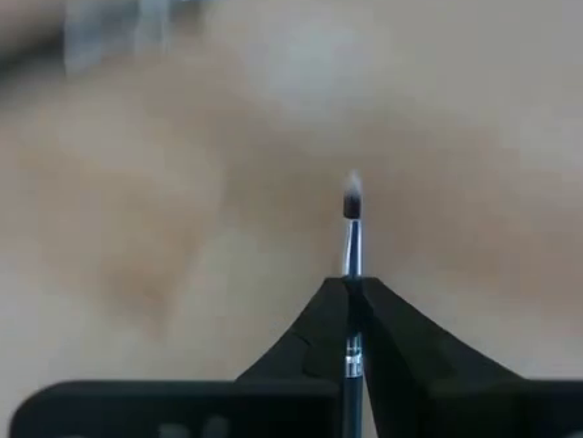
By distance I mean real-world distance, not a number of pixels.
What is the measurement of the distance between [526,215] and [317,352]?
3.16 inches

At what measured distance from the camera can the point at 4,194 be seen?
0.123m

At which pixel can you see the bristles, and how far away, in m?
(353, 203), 0.117 m

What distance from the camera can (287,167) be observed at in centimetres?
11.8

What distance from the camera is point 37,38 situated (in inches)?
4.74

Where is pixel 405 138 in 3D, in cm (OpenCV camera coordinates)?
(3.1, -2.2, 11.5)

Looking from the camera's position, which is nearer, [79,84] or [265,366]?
[265,366]

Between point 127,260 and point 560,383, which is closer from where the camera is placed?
point 560,383

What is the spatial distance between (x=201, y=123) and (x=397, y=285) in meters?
0.071

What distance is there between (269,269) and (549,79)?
9.3 centimetres

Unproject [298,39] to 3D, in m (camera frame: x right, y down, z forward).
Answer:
(0.002, -0.049, 0.116)

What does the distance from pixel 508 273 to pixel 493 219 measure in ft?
0.052

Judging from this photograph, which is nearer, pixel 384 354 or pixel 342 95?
pixel 384 354

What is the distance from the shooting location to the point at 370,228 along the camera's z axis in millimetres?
117

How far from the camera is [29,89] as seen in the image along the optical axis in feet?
0.398

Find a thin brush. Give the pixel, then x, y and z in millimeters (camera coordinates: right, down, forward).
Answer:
(351, 243), at (17, 7, 117)

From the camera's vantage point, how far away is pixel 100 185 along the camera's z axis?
0.121 meters

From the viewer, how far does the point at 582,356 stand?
0.115 metres

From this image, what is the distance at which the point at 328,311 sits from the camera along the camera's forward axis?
83 millimetres
